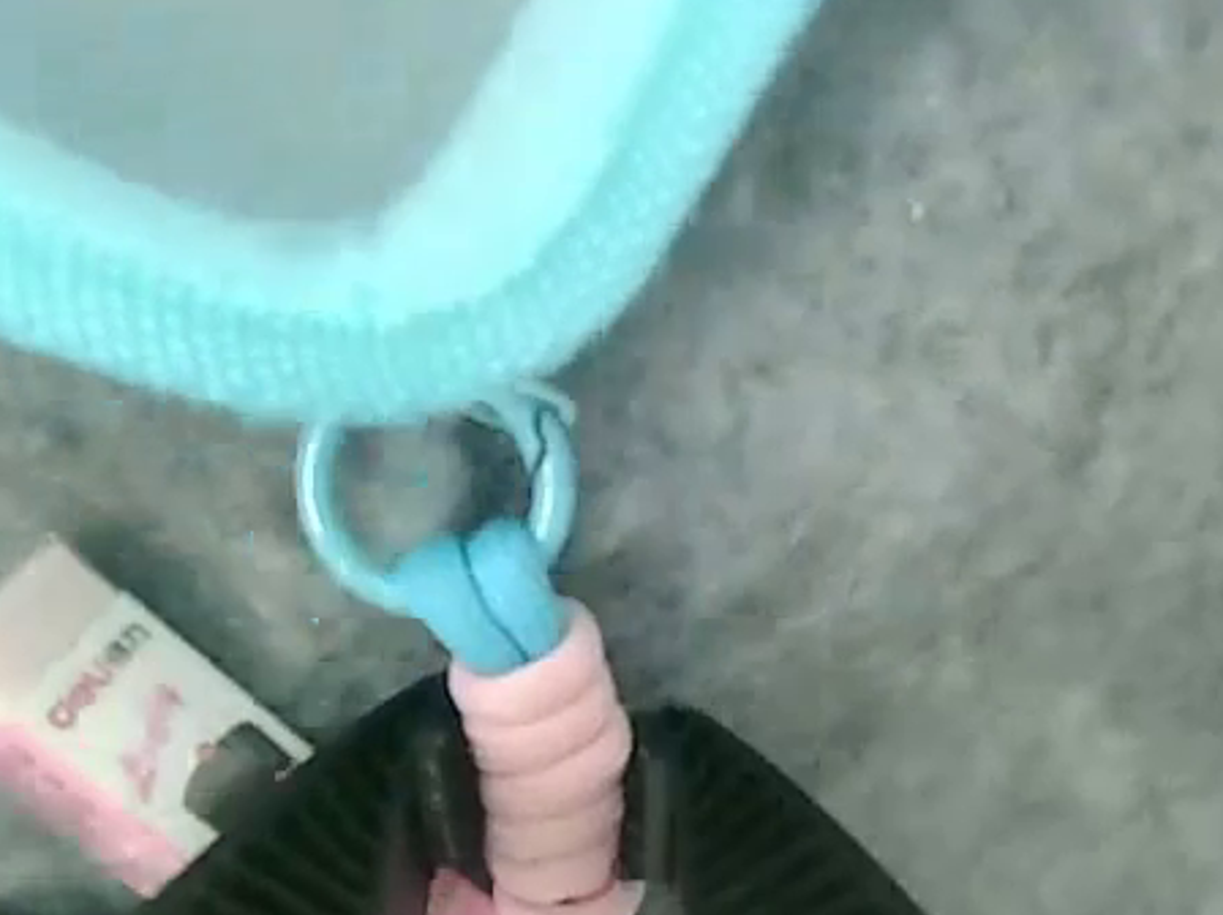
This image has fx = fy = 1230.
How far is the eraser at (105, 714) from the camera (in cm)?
11.9
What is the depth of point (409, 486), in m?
0.128
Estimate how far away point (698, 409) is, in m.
0.125
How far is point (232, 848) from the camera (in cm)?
10.3
